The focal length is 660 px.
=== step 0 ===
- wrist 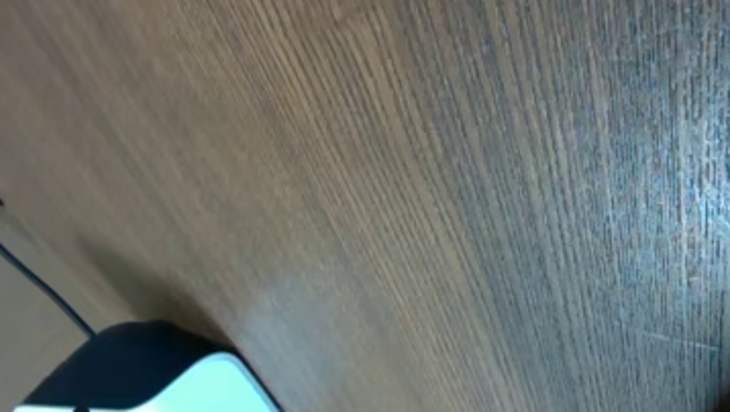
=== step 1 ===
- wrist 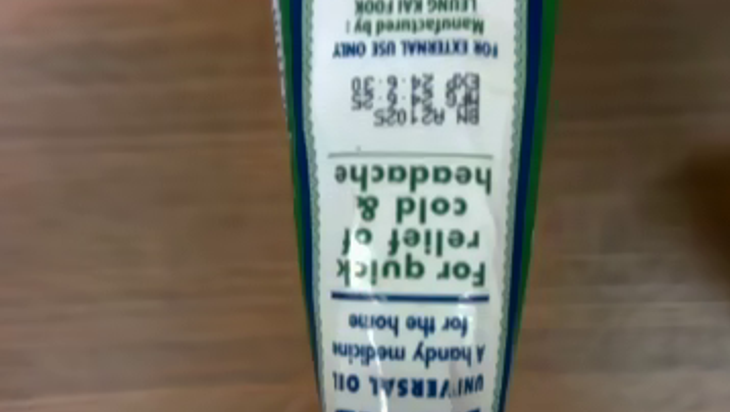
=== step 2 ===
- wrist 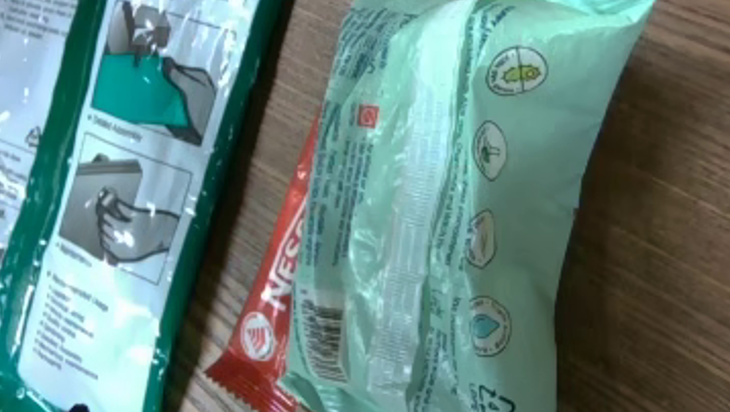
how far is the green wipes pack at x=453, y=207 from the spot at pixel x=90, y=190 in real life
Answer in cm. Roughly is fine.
15
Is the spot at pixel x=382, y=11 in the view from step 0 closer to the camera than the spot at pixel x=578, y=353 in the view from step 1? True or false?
true
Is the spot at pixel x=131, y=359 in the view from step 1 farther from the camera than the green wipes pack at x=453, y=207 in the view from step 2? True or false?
true
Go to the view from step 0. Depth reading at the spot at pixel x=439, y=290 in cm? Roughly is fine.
19
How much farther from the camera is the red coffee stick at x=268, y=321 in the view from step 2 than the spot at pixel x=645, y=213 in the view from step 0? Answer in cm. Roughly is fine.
7
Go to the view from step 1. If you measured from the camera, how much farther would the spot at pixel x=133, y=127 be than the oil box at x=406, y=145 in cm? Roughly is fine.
8
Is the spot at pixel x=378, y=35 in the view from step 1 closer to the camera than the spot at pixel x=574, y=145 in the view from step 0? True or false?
true
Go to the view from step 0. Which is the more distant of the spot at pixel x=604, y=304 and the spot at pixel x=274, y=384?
spot at pixel x=274, y=384
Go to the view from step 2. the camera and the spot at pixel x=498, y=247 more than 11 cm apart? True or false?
true
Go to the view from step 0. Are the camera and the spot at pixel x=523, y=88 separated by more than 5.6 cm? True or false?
true
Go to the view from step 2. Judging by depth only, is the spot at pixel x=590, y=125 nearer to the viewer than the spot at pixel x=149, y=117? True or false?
true
